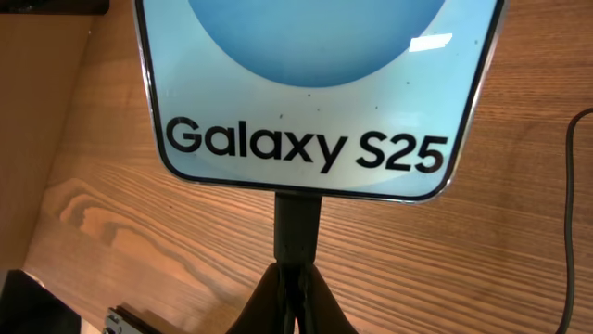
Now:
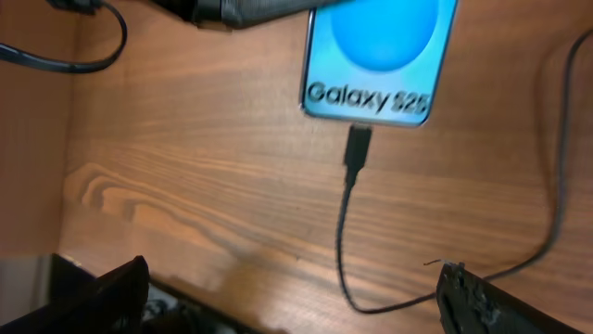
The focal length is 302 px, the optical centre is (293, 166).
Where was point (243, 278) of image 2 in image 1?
[222, 321]
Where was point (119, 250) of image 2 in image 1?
[92, 274]
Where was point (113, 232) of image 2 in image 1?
[88, 254]
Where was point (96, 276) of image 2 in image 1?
[63, 302]
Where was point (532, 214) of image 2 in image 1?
[521, 290]
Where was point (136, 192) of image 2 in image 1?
[121, 215]
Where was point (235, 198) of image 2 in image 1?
[225, 235]
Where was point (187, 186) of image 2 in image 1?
[176, 217]
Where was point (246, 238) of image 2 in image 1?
[231, 279]
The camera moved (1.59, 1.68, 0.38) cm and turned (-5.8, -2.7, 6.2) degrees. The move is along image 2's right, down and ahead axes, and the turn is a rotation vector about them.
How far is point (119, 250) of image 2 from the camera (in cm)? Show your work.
Match in image 1: (92, 274)
Lens distortion: small
With the camera's turn undone = (92, 274) rotated by (5.8, 2.7, -6.2) degrees = (128, 257)
Disparity in x = 128 - 119 = 9 px, too small to triangulate
Depth by eye: about 58.9 cm
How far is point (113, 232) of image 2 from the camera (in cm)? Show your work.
Match in image 1: (88, 254)
Lens distortion: small
With the camera's turn undone = (88, 254) rotated by (5.8, 2.7, -6.2) degrees = (122, 239)
Disparity in x = 122 - 113 = 9 px, too small to triangulate
Depth by eye: about 60.6 cm
